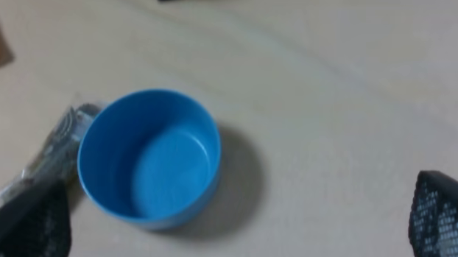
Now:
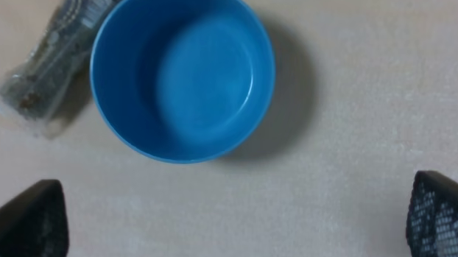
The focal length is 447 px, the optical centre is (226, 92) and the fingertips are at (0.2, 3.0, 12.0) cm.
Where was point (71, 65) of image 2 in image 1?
[61, 171]
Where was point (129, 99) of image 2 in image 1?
[109, 192]
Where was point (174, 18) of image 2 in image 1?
[145, 129]
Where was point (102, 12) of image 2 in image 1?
[88, 129]
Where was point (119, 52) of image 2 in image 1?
[101, 153]
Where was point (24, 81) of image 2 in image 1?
[23, 184]
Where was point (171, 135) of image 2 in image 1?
[144, 215]
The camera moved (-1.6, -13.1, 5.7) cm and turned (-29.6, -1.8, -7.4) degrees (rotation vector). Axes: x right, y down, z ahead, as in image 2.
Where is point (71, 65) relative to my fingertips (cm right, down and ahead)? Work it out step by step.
In image 1: (61, 171)
Lens distortion: small
Corrected for the turn = (61, 171) rotated by (29.6, 1.8, 7.4) degrees = (75, -89)
Parallax in y = -89 - 65 = -154 px
Pixels from centre = -89 - 92 = -181 px
Depth = (focal length × move down - pixels from centre × move ahead) / parallax = (447 × (-13.1) - (-181) × 5.7) / (-154) = (-5855.7 - (-1031.7)) / (-154) = -4824 / (-154) = 31.3 cm
Right of the camera = (x - centre x) × depth / focal length = (71 - 226) × 31.3 / 447 = -10.9 cm
Down from the camera = (y - centre y) × depth / focal length = (65 - 92) × 31.3 / 447 = -1.9 cm
From the fingertips = (right, down, depth) - fingertips = (-10.9, -1.9, 31.3) - (0.2, 3.0, 12.0) = (-11.1, -4.9, 19.3) cm
Between the fingers? no
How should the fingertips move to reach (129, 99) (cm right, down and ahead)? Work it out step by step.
In image 1: (109, 192)
Lens distortion: small
Corrected for the turn = (109, 192) rotated by (29.6, 1.8, 7.4) degrees = (124, -60)
Parallax in y = -60 - 99 = -159 px
Pixels from centre = -60 - 92 = -152 px
Depth = (focal length × move down - pixels from centre × move ahead) / parallax = (447 × (-13.1) - (-152) × 5.7) / (-159) = (-5855.7 - (-866.4)) / (-159) = -4989.3 / (-159) = 31.4 cm
Right of the camera = (x - centre x) × depth / focal length = (129 - 226) × 31.4 / 447 = -6.8 cm
Down from the camera = (y - centre y) × depth / focal length = (99 - 92) × 31.4 / 447 = 0.5 cm
From the fingertips = (right, down, depth) - fingertips = (-6.8, 0.5, 31.4) - (0.2, 3.0, 12.0) = (-7.0, -2.5, 19.4) cm
Between the fingers? no
